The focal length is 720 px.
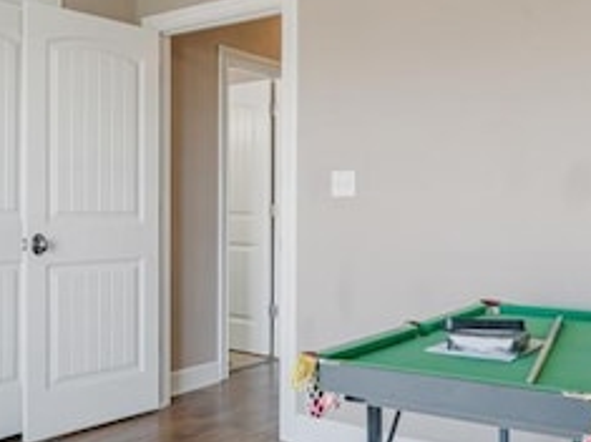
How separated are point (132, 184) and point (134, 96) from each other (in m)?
0.48

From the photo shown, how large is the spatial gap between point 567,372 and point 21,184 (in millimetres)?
2598

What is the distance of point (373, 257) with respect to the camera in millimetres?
3310

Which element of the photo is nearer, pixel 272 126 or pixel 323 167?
pixel 323 167

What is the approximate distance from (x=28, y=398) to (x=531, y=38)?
8.92 ft

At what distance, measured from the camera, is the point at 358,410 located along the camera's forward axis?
11.2ft

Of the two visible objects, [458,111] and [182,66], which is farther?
[182,66]

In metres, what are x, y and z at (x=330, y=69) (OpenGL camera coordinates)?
(0.15, 0.72, -3.43)

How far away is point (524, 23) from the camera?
9.66ft

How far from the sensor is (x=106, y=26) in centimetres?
371

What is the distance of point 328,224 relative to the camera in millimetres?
3436

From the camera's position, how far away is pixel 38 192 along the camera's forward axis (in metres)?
3.41

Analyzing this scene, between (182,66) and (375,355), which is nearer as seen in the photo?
(375,355)

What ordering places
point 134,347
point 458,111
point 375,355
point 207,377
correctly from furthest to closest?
point 207,377
point 134,347
point 458,111
point 375,355

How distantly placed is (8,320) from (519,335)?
243cm

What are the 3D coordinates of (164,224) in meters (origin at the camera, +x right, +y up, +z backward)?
(-0.77, -0.02, -4.08)

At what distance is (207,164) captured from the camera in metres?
4.56

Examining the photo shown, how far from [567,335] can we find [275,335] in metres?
3.38

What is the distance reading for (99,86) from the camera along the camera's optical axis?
3687mm

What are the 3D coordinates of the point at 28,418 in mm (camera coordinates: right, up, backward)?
(-1277, -935, -3335)

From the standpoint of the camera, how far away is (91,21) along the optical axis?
11.9ft

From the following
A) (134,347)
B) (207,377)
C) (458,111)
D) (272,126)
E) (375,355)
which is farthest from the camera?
(272,126)

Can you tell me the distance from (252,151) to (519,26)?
2802mm
